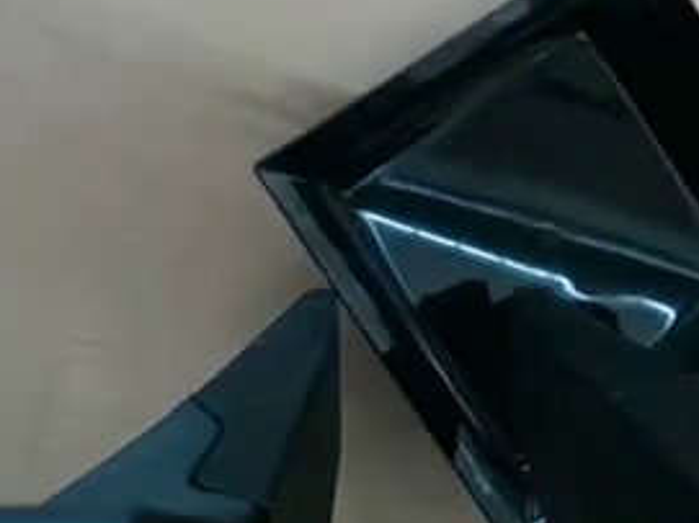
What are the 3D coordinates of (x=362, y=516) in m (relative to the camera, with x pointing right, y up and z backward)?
(0.002, -0.035, -0.118)

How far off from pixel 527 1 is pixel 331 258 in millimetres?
42

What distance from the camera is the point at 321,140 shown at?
0.107 meters

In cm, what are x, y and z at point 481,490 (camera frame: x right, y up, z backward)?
(1.6, -2.8, -10.7)

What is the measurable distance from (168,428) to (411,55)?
0.228ft

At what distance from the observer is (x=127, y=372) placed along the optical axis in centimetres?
11.4

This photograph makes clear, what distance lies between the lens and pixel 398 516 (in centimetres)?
11.8

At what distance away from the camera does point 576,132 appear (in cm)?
11.6

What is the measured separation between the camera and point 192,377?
11.5 cm

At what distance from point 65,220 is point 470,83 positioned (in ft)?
0.188

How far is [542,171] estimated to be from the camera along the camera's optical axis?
0.379 ft

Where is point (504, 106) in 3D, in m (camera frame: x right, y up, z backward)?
(0.021, 0.021, -0.114)

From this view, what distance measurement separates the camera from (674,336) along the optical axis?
0.117 meters

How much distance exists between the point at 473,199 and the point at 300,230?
25 millimetres

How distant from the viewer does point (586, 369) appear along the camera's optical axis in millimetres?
83

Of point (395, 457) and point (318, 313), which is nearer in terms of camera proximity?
point (318, 313)

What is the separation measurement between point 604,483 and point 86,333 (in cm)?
6.9

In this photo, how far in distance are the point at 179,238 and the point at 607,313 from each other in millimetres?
60

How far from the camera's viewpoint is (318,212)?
0.108m
